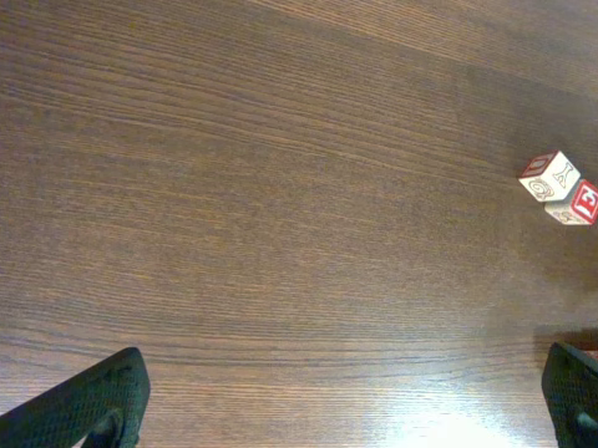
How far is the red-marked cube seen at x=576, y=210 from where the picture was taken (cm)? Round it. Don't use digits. Thirty-four centimetres.
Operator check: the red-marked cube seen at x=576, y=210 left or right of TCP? Right.
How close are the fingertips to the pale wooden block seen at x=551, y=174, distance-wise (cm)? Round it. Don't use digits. Thirty centimetres.
